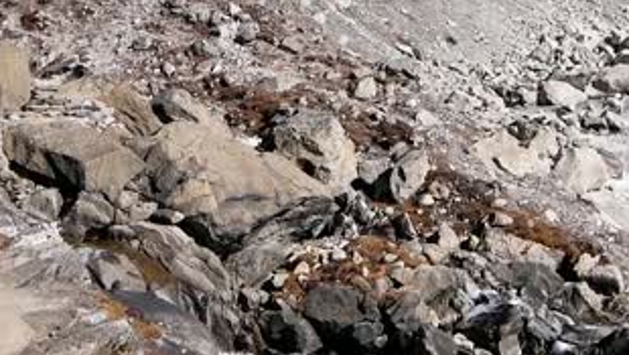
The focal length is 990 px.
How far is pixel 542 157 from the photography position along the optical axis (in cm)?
2505

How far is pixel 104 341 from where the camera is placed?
13335 millimetres

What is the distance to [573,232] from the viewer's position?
72.6ft

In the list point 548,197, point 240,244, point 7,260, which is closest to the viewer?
point 7,260

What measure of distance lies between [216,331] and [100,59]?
11.3 metres

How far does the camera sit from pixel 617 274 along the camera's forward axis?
20.1 m

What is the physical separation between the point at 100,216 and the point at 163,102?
4.76 metres

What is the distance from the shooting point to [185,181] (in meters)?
19.5

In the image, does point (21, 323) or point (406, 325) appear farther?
point (406, 325)

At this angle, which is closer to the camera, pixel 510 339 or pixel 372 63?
pixel 510 339

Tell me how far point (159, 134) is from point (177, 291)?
4765 mm

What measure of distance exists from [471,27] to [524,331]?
62.3 feet

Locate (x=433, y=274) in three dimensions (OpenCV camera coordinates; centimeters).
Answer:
(225, 183, 1886)

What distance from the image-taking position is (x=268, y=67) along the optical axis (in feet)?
87.1

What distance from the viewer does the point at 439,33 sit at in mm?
33291

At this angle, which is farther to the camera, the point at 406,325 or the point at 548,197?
the point at 548,197

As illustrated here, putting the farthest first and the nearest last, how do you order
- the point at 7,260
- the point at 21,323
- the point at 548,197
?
the point at 548,197, the point at 7,260, the point at 21,323

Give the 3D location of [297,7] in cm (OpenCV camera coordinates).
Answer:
(-53, -527, 3052)

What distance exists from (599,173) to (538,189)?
254cm

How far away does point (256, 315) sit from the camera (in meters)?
18.1

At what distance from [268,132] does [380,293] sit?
5.74m

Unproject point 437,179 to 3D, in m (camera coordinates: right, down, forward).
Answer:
(2.81, 0.04, 22.61)

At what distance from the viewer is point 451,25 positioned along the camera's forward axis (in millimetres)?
34232
